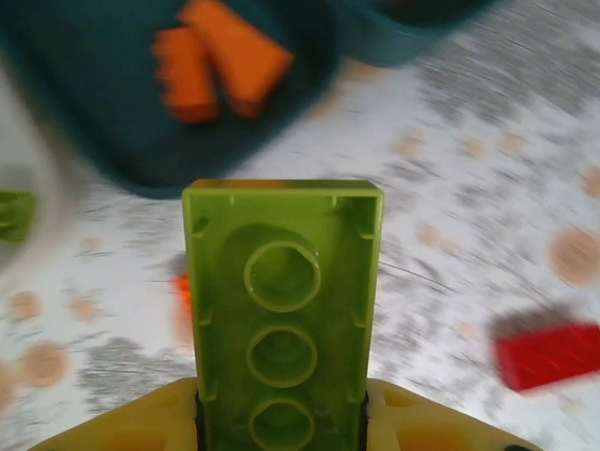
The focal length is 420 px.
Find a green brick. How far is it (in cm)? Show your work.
Position in the image: (284, 252)
Edge pixels: (195, 337), (369, 337)
Size in pixels = 369 - 195 = 174 px
Physical size ≈ 3.3 cm
Depth = focal length × physical size / size in pixels = 420 × 3.3 / 174 = 8.0 cm
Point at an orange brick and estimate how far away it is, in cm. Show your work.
Position in the image: (185, 74)
Edge pixels: (175, 28), (194, 122)
Size in pixels = √((194 - 175)² + (122 - 28)²) = 96 px
Physical size ≈ 5.6 cm
Depth = focal length × physical size / size in pixels = 420 × 5.6 / 96 = 24.5 cm
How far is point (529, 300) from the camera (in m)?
0.288
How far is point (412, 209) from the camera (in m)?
0.288
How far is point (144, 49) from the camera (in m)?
0.284
